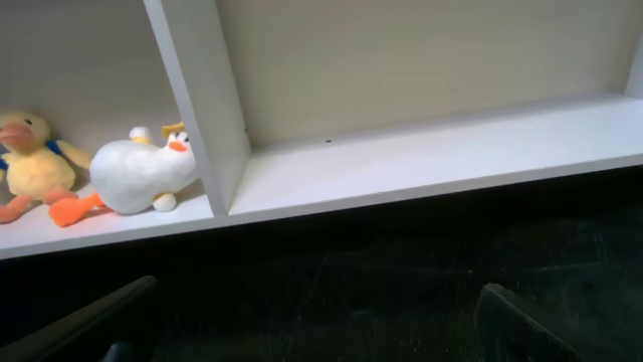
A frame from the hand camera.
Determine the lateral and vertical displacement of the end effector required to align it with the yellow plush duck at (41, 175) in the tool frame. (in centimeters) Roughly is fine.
34 cm left, then 10 cm down

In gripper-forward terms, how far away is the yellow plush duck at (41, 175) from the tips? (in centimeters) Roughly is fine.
27 cm

